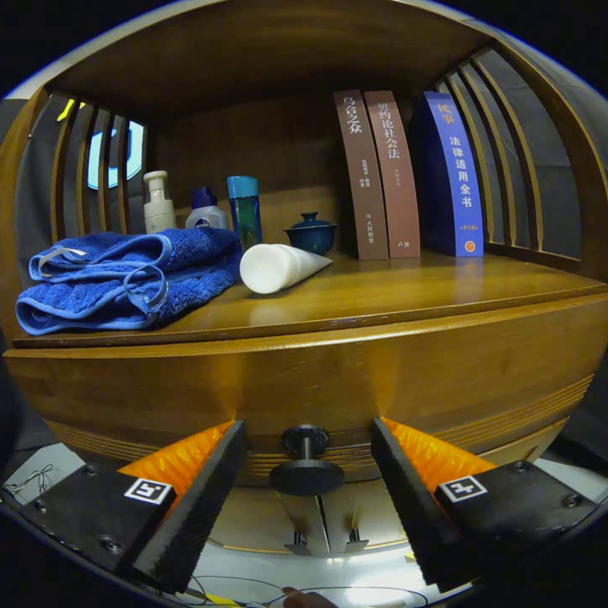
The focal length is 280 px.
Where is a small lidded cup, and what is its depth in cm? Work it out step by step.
Pixel: (312, 234)
Edge pixels: (292, 225), (335, 239)
Apparent size = √((335 - 292)² + (239 - 225)²) = 45 px
Real size ≈ 6.0 cm
Distance from the camera = focal length × real size / apparent size = 280 × 6.0 / 45 = 37.3 cm
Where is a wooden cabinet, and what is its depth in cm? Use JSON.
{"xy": [302, 379], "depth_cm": 12.5}
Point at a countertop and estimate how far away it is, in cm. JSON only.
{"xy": [437, 287], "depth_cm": 16.8}
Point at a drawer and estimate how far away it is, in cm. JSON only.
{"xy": [354, 384], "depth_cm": 12.7}
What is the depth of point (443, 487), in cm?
6.2
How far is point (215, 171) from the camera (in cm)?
41.3
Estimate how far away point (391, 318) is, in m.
0.130
